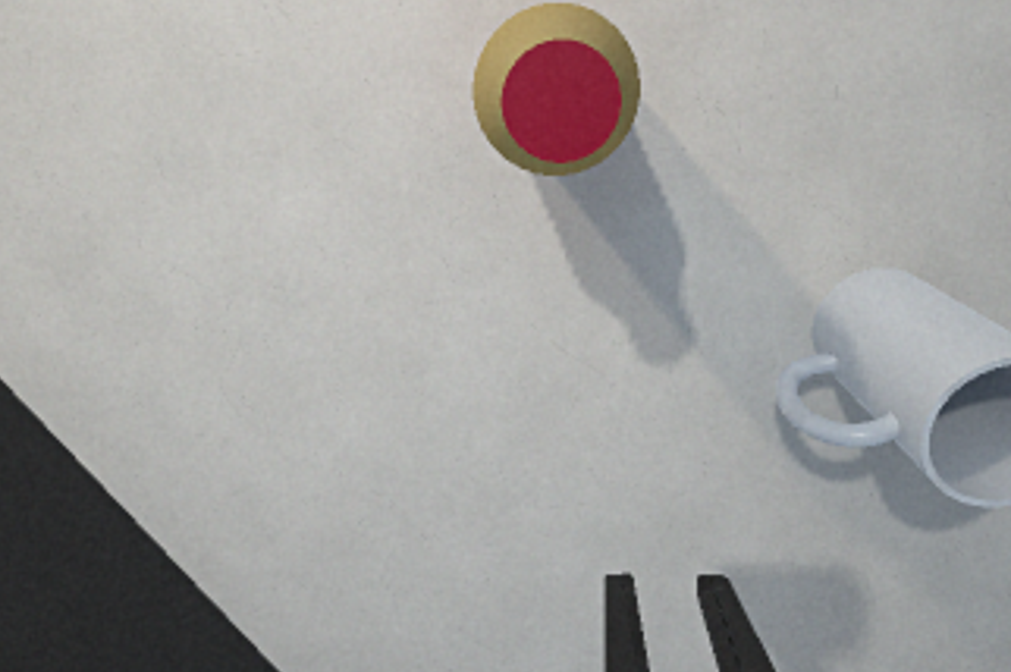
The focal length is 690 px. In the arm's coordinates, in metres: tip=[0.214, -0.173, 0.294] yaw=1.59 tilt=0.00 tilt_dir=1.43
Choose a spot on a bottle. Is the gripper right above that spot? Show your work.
Bottle: pixel (557, 89)
Spot straight below the gripper: (588, 263)
Gap right in the image ≈ -0.021 m
Gap up in the image ≈ 0.096 m
Image right, in the arm's axes = (cos(yaw), sin(yaw)) = (cos(1.59), sin(1.59)) = (-0.019, 1.000)
Image up, in the arm's axes = (-sin(yaw), cos(yaw)) = (-1.000, -0.019)
Move = gap right × image right + gap up × image up = -0.021 × (-0.019, 1.000) + 0.096 × (-1.000, -0.019) = (-0.096, -0.023) m
New position = tip + move = (0.214, -0.173) + (-0.096, -0.023) = (0.118, -0.196) m
Length of the move = √((-0.096)² + (-0.023)²) = 0.099 m
Lined up (within 0.02 m)? 0.099 ≥ 0.02, so no
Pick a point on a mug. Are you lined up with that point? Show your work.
Mug: pixel (915, 372)
Spot straight below the gripper: (588, 263)
Gap right in the image ≈ 0.126 m
Gap up in the image ≈ -0.019 m
Image right, in the arm's axes = (cos(yaw), sin(yaw)) = (cos(1.59), sin(1.59)) = (-0.019, 1.000)
Image up, in the arm's axes = (-sin(yaw), cos(yaw)) = (-1.000, -0.019)
Move = gap right × image right + gap up × image up = 0.126 × (-0.019, 1.000) + (-0.019) × (-1.000, -0.019) = (0.017, 0.126) m
New position = tip + move = (0.214, -0.173) + (0.017, 0.126) = (0.231, -0.047) m
Length of the move = √(0.017² + 0.126²) = 0.127 m
Lined up (within 0.02 m)? 0.127 ≥ 0.02, so no
